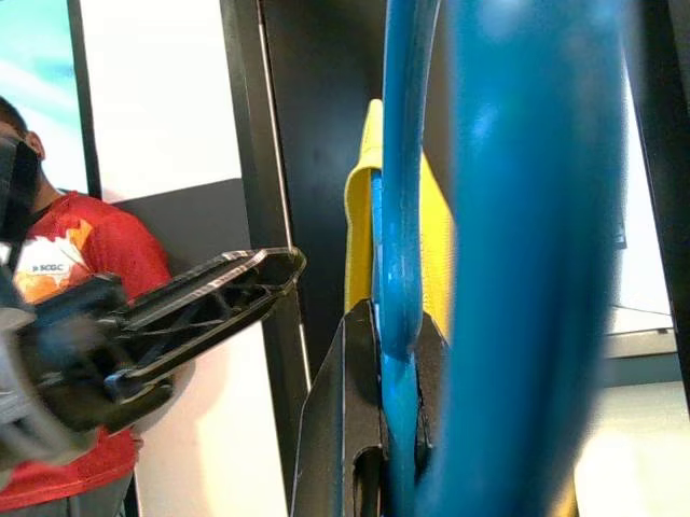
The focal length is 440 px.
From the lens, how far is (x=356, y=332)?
82 mm

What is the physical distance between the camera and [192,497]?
2.790 ft

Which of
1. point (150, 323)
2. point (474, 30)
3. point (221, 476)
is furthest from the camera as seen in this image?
point (221, 476)

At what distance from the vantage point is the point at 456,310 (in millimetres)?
62

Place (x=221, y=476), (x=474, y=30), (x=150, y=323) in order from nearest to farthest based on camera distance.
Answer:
(x=474, y=30) → (x=150, y=323) → (x=221, y=476)

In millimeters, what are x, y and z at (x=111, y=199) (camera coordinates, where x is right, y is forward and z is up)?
(-489, 923, 110)

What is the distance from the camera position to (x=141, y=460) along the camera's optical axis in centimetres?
87.1

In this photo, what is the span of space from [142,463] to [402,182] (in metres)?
0.988

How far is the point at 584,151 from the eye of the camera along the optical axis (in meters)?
0.056

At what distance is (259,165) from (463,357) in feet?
2.732

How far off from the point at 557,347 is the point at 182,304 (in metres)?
0.129

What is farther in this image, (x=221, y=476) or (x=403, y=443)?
(x=221, y=476)

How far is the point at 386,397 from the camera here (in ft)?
0.226

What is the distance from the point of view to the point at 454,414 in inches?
2.42

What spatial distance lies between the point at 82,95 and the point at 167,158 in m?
0.263

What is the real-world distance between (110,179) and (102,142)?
0.275 ft

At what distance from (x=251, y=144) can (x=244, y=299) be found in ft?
2.435

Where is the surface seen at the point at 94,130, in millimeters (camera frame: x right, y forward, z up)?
(-533, 936, 259)

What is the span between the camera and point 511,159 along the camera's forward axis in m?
0.056

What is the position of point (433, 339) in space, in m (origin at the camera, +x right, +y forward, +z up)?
(0.015, 0.074, -0.015)

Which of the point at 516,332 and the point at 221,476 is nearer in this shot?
the point at 516,332

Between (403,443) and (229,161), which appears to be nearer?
(403,443)

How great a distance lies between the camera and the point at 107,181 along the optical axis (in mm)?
927
